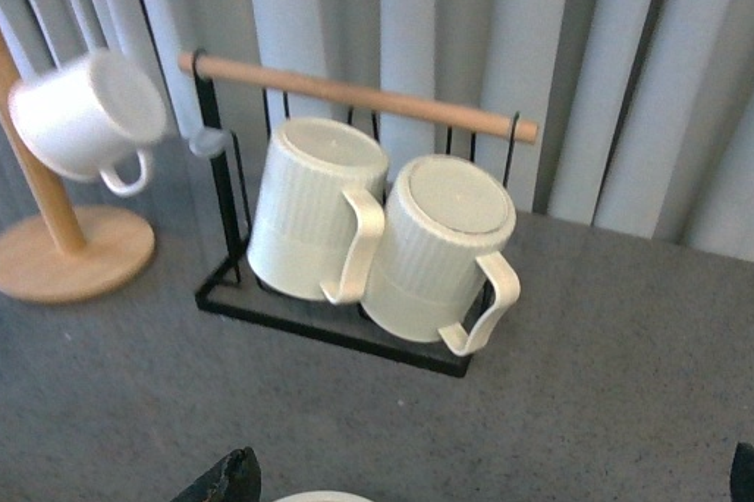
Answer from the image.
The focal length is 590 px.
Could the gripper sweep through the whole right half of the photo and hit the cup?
no
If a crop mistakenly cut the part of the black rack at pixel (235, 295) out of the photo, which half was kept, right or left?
right
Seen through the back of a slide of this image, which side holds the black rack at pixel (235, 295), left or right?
right
